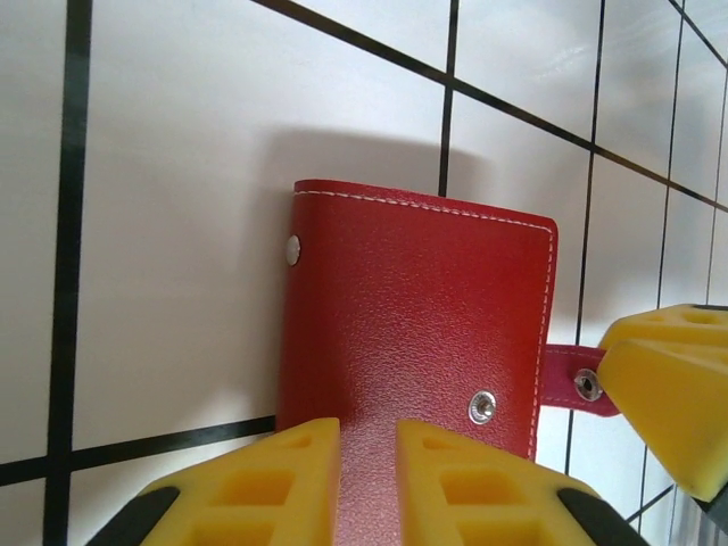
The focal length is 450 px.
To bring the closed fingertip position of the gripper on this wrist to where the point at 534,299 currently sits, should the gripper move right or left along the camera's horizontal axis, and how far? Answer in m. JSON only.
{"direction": "right", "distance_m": 0.046}

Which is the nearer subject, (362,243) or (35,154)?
(35,154)

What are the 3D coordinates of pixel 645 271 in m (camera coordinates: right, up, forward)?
(0.160, 0.002, 0.252)

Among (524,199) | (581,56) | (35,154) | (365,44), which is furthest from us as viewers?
(581,56)

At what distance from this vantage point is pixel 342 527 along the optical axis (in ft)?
0.336

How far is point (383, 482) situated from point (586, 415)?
15.4cm

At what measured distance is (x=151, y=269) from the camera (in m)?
0.091

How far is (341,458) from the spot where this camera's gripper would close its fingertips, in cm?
1.2

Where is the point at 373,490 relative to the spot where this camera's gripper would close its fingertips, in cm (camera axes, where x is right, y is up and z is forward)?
(0.1, -1.6, 1.1)

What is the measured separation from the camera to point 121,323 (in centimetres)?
8.8

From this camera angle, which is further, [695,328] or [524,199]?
[524,199]

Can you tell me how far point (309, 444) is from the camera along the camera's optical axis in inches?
3.09

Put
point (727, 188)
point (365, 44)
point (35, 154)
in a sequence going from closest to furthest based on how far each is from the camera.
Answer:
point (35, 154) < point (365, 44) < point (727, 188)

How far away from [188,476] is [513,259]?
3.58 inches

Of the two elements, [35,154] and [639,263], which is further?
[639,263]

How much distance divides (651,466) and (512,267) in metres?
0.245

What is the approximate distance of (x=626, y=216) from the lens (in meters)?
0.231

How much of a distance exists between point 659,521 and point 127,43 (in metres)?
0.379

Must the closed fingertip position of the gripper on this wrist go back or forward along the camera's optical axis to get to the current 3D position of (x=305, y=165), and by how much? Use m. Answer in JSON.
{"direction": "forward", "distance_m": 0.018}

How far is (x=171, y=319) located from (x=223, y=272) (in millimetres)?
15

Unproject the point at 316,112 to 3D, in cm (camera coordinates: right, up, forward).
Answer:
(-1.1, 4.1, 11.3)

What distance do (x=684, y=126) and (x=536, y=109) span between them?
170 mm

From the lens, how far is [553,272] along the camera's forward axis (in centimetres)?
12.7

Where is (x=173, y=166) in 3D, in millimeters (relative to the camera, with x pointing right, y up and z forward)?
(-39, 22, 92)

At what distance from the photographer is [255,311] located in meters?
0.106

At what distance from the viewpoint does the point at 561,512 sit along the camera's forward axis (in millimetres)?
58

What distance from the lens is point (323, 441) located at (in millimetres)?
79
